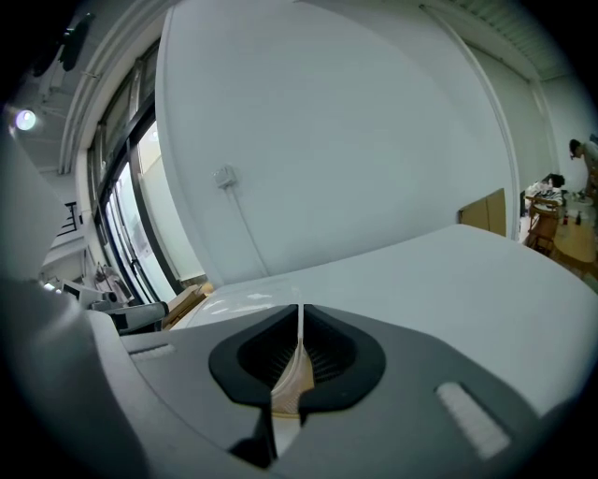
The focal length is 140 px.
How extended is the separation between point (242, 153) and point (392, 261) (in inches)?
27.98

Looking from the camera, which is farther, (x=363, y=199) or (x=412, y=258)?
(x=363, y=199)

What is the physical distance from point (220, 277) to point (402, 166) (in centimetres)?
106.2

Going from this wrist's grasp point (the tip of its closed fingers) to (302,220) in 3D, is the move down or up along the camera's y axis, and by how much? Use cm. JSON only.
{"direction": "up", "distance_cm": 11.9}

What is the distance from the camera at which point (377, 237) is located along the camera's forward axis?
58.9cm

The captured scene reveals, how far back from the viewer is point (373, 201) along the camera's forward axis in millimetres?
553

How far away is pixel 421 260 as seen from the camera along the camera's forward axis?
315mm

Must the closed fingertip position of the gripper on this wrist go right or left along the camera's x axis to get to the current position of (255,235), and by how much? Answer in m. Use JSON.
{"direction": "left", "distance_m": 0.207}

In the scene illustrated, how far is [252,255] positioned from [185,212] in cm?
44.7

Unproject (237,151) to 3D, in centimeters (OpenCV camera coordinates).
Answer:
(-28.4, -37.8, 54.6)

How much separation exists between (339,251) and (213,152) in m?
0.75

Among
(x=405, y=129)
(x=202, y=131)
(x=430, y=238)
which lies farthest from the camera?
(x=202, y=131)

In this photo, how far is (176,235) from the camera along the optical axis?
106.5 centimetres

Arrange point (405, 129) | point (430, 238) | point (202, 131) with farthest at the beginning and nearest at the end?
point (202, 131), point (405, 129), point (430, 238)

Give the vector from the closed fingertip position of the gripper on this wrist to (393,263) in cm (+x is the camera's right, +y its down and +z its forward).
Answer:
(27.6, 2.8, 25.9)

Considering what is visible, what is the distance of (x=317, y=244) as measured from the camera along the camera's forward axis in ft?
2.04

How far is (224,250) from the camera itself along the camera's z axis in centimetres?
67.6

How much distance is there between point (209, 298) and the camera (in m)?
0.59

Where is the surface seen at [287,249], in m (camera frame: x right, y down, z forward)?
(-0.065, 0.062, 0.641)

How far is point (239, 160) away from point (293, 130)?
0.879ft

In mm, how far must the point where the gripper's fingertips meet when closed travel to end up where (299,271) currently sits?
454

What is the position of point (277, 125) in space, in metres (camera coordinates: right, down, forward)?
(-0.103, -0.464, 0.505)

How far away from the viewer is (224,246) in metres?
0.67

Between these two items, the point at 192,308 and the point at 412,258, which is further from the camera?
the point at 192,308

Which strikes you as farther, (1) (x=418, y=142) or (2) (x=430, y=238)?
(1) (x=418, y=142)

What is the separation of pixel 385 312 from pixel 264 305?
0.33 metres

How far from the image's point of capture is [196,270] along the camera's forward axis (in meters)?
1.14
